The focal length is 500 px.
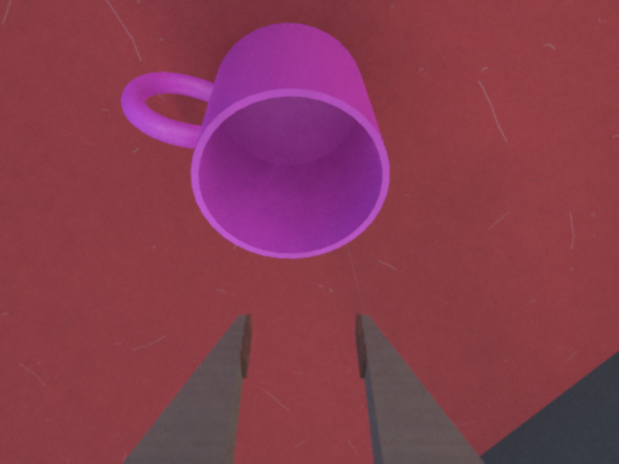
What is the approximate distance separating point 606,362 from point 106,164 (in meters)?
0.59

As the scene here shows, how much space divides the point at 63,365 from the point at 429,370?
1.016 feet

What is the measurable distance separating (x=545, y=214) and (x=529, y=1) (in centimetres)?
14.2

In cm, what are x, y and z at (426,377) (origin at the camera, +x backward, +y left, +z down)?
(-44.3, -10.3, 12.9)

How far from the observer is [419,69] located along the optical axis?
0.892 feet

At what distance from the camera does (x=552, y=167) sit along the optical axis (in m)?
0.31

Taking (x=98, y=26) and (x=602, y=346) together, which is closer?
(x=98, y=26)

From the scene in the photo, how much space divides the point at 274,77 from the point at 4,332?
322 millimetres

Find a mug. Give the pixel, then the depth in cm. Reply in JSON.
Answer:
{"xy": [278, 146], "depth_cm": 29.3}

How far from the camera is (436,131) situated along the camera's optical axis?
0.969ft

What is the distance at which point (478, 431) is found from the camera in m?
0.50

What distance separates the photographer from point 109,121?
0.929 ft

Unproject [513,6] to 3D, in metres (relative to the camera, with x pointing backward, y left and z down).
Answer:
(-0.254, -0.103, -0.115)

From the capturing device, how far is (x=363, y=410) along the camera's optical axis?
47.0 centimetres

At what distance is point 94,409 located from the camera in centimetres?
45.2

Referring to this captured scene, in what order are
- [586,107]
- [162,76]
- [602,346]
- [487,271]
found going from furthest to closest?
[602,346] → [487,271] → [586,107] → [162,76]

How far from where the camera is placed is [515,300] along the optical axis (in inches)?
15.22

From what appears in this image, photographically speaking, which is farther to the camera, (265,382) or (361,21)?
(265,382)
